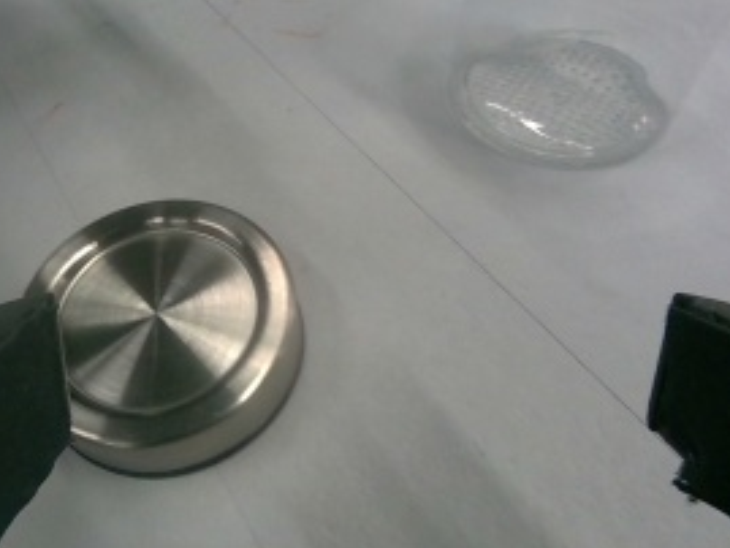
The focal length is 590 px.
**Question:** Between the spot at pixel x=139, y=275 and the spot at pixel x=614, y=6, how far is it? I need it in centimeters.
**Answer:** 21.7cm

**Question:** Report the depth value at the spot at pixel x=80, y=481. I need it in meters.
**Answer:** 0.136m

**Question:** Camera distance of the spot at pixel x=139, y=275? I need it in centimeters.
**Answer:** 14.9cm

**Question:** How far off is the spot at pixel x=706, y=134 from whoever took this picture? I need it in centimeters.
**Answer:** 20.8cm

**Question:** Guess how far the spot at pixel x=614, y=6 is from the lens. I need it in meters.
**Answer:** 0.250m

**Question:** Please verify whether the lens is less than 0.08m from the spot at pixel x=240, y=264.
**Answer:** No

